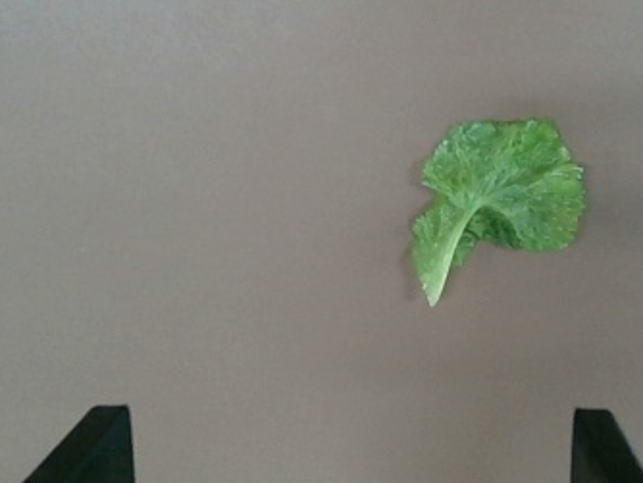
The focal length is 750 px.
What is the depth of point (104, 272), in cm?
61.8
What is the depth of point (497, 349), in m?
0.644
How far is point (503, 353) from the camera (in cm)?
64.5
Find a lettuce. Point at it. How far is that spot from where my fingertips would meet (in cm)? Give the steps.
Where the fingertips would meet: at (352, 451), depth: about 16.4 cm
Lettuce: at (505, 181), depth: about 60.0 cm
Forward = object depth - fingertip depth = 60.0 - 16.4 = 43.6 cm
Right of the fingertips: about 9.6 cm
Down from the fingertips: about -5.3 cm
Straight-line distance = sqrt(forward^2 + right^2 + down^2) = sqrt(43.6^2 + 9.6^2 + (-5.3)^2) = 45.0 cm
